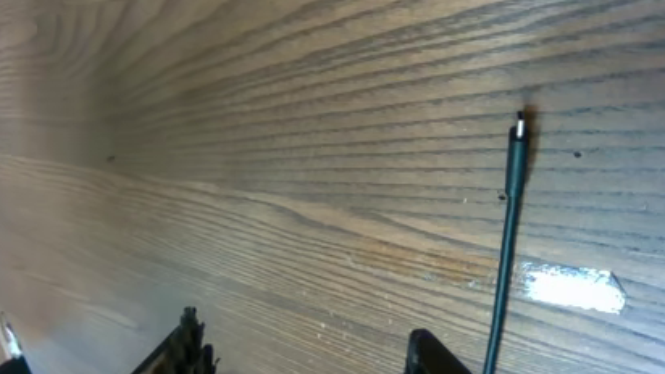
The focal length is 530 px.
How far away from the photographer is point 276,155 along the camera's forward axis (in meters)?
0.28

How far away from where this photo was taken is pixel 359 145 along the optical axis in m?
0.24

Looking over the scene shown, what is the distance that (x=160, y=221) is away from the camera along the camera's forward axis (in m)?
0.39

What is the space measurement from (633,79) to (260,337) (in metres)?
0.28

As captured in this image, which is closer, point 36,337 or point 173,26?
point 173,26

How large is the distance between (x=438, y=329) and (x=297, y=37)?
0.16 m

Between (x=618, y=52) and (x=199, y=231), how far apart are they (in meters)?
0.28

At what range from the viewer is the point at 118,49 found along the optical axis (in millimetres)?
329

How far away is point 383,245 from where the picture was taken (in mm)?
262

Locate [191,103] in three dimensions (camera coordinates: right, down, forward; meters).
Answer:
(-0.084, -0.050, 0.308)

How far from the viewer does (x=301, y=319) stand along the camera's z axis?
33.2cm

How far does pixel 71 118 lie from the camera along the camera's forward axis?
0.41m

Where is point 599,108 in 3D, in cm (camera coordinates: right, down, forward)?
(8.9, -2.6, 17.7)

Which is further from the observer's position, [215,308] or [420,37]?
[215,308]

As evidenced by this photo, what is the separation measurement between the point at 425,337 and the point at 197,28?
236mm

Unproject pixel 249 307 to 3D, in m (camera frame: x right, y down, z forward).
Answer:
(-0.057, 0.082, 0.362)

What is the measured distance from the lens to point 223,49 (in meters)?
0.27

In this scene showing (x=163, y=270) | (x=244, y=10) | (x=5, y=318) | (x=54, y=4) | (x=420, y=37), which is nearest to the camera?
(x=420, y=37)

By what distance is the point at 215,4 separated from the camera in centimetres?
26.1

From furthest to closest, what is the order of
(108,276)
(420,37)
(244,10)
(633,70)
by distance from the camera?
1. (108,276)
2. (244,10)
3. (420,37)
4. (633,70)

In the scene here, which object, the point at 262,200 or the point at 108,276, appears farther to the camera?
the point at 108,276

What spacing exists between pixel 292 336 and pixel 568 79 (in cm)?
23.8

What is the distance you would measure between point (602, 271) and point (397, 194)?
0.288 feet
